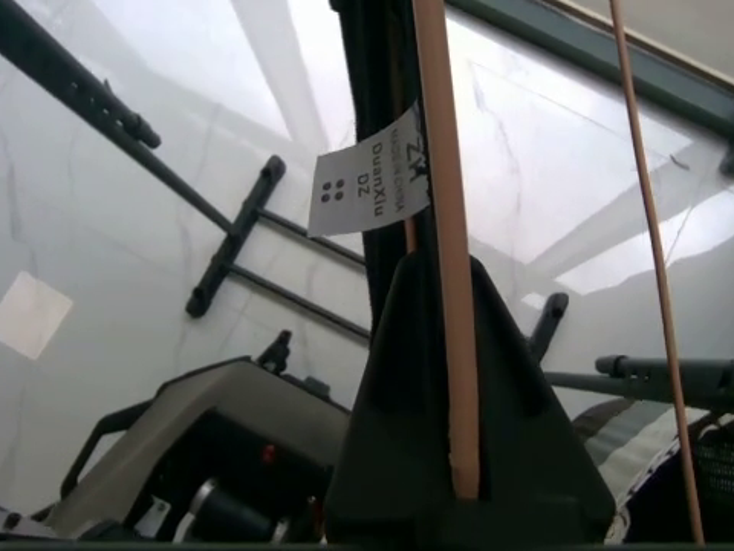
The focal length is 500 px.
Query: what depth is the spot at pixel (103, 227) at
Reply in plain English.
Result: Looking through the camera, the spot at pixel (103, 227) is about 46.0 in away.
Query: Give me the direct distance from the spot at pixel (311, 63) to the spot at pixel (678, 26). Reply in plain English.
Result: The segment joining the spot at pixel (311, 63) and the spot at pixel (678, 26) has a length of 32.3 in.
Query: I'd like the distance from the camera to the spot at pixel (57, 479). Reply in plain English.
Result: The distance from the camera to the spot at pixel (57, 479) is 42.9 in.
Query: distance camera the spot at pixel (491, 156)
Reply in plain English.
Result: From the viewpoint of this photo, the spot at pixel (491, 156) is 45.0 in away.
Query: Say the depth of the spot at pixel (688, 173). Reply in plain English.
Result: The estimated depth of the spot at pixel (688, 173) from the camera is 43.7 in.
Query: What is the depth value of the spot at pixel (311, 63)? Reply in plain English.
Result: The spot at pixel (311, 63) is at a depth of 47.0 in.
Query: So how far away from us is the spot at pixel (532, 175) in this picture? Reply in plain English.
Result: The spot at pixel (532, 175) is at a depth of 44.6 in.
